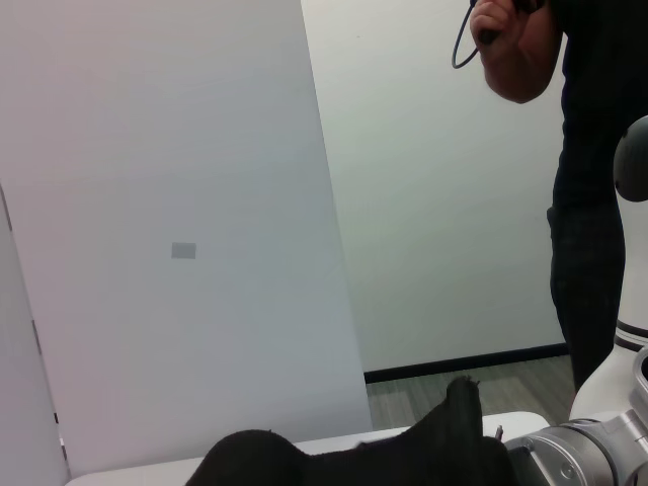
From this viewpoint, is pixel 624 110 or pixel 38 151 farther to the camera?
pixel 624 110

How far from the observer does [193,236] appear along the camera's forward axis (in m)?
0.789

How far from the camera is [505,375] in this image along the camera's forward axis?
298.9cm

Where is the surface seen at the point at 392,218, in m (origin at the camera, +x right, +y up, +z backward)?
(0.334, 0.124, -2.741)

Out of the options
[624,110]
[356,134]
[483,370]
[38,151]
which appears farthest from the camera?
[483,370]

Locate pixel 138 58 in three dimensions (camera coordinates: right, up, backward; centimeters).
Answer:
(-21.8, 22.9, -75.7)

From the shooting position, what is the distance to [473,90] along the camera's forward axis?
2.623 meters

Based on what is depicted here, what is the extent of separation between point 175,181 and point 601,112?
2.482 ft

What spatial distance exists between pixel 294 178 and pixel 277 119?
0.249 ft

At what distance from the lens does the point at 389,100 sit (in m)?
2.607

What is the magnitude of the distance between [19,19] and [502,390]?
101.75 inches

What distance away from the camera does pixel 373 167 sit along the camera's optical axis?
2.675 meters

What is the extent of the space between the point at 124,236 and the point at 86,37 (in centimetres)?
24.4

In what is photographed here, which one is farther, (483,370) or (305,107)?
(483,370)

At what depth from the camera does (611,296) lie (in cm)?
116.8

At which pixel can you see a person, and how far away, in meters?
(592,152), 1.141 meters

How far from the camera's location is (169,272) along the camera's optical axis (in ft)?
2.601

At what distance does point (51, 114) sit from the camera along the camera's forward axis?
2.496 feet
